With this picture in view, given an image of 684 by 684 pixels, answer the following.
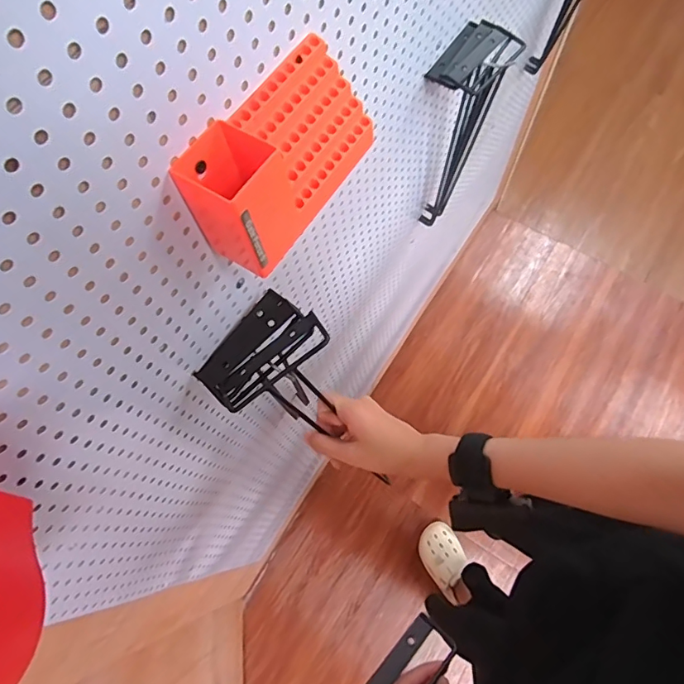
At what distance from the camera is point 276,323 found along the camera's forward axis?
0.422m

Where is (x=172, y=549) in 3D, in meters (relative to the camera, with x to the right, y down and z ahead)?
(-0.202, 0.248, 0.594)

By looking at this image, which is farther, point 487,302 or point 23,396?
point 487,302

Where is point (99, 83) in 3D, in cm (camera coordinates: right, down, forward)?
(-10.2, -10.9, 20.8)

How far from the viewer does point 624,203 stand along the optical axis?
1.885 m

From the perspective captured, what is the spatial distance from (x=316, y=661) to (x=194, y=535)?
2.491 feet

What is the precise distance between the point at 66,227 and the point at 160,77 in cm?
8.3

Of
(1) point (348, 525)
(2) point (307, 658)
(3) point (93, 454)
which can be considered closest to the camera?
(3) point (93, 454)

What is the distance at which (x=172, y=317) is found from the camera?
34.7 cm

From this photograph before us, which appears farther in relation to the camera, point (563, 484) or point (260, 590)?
point (260, 590)

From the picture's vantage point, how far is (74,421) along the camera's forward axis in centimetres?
31.1

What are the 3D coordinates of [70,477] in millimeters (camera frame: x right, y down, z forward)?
(-184, 92, 338)

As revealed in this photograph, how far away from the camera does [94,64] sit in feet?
0.663

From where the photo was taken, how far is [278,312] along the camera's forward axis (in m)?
0.427

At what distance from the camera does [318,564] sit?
4.142ft

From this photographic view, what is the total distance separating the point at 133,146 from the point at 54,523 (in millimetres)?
268

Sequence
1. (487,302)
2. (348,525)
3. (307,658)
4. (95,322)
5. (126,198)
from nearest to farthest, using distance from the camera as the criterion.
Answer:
(126,198) → (95,322) → (307,658) → (348,525) → (487,302)

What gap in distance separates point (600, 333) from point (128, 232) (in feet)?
4.850

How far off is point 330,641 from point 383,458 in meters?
0.964

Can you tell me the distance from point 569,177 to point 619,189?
0.672 ft

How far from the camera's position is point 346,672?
1.168m

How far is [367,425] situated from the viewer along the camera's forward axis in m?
0.438

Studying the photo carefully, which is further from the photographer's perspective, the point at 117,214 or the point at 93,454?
the point at 93,454
